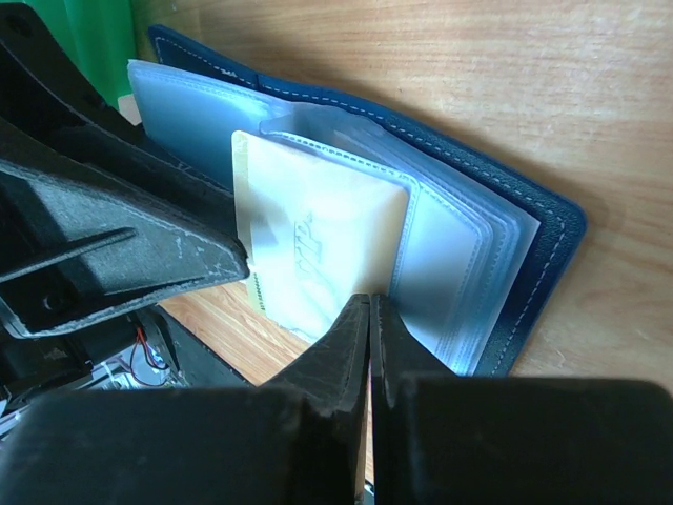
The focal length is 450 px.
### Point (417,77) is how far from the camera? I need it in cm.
11 centimeters.

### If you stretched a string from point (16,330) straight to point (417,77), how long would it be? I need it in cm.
16 centimeters.

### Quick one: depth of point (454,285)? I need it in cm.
12 centimeters.

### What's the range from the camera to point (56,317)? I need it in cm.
16 centimeters.

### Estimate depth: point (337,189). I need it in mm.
131 millimeters.

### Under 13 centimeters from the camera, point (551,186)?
Yes.

